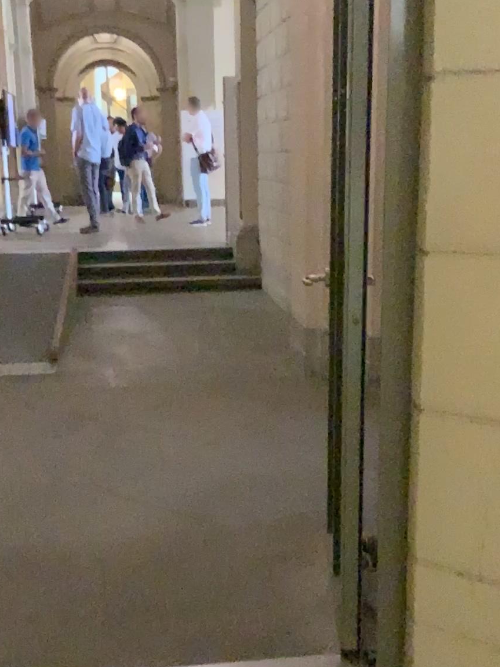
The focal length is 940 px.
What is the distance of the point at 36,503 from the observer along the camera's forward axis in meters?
4.05

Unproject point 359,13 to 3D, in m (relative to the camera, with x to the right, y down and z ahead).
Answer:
(0.33, -0.97, 2.92)

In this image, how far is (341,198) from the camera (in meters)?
3.24

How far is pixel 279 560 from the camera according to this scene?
3.47 m

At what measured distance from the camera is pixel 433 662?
2508 mm

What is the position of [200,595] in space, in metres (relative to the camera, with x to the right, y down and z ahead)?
(-0.17, 0.90, 3.19)

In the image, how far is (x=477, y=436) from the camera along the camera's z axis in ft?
7.57

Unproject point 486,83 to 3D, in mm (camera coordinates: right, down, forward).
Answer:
(536, -563, 2164)

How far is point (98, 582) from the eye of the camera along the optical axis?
3298 mm

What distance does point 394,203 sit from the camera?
2455 mm

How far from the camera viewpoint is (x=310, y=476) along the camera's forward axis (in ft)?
14.4

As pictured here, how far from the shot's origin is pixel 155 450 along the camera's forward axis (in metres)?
4.75
